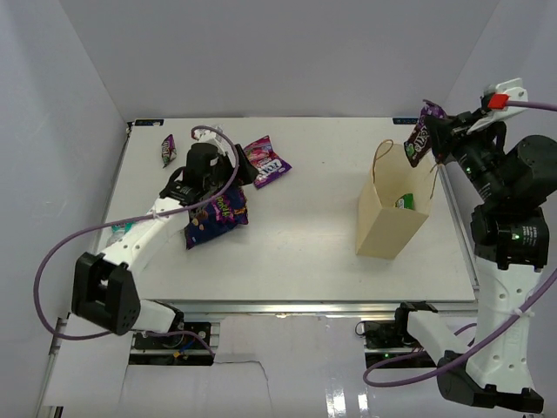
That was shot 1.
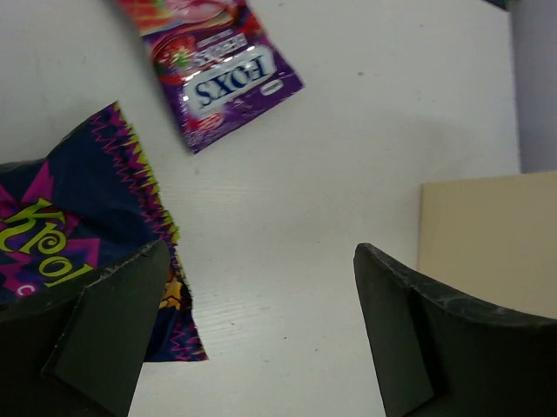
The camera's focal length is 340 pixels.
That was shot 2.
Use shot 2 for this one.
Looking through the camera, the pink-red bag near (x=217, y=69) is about 12.0 inches away.
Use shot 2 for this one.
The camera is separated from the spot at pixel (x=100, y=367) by 3.7 inches.
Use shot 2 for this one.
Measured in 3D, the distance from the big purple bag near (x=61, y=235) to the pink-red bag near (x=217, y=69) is 7.4 inches.
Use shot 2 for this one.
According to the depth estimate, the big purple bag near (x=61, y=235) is 8.7 inches from the camera.
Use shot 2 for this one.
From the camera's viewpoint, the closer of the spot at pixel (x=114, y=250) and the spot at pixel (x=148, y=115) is the spot at pixel (x=114, y=250).
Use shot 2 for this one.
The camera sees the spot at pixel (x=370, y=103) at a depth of 17.2 inches.
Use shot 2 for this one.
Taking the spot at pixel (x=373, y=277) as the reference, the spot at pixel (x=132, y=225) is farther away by 4.8 inches.
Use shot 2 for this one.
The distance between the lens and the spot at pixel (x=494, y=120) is 23.1 inches.
